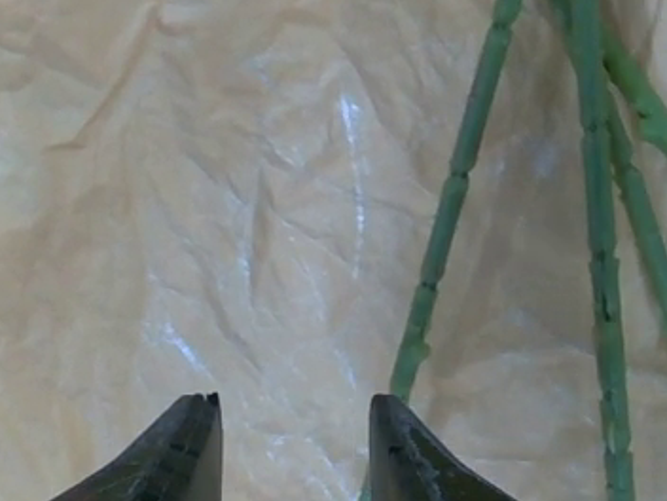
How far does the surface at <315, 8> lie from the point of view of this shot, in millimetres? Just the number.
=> 178
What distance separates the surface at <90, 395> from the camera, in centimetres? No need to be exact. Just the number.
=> 21
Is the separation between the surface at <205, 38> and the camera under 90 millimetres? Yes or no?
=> no
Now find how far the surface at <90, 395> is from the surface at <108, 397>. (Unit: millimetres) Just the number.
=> 6
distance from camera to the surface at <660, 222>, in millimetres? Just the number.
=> 153
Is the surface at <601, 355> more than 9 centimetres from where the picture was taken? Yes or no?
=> yes
